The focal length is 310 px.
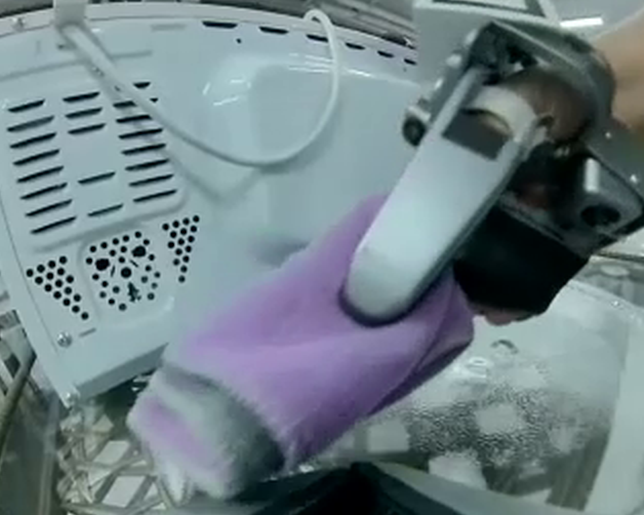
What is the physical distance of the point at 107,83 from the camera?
0.17 m

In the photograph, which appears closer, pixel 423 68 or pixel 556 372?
pixel 556 372

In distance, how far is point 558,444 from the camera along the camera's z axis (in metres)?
0.10

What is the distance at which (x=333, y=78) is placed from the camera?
23.3 centimetres

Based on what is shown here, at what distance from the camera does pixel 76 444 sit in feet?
0.54

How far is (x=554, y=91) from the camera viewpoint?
0.330 ft

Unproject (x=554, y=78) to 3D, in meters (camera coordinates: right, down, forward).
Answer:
(0.087, -0.074, 0.097)

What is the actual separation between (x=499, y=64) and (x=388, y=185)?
178mm

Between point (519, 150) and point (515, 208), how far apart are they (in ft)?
0.13

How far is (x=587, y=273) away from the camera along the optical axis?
275 millimetres

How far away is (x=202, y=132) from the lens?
20.4 cm

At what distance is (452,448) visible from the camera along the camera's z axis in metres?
0.12

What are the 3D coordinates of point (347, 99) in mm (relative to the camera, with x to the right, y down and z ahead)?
(19, -128, 244)

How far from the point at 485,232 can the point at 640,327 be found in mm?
177

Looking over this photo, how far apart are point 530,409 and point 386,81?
28.5 cm

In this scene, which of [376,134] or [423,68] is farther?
[423,68]

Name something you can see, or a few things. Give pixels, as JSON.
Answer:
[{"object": "glass turntable plate", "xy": [581, 397]}]

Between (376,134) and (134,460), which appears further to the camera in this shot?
(376,134)
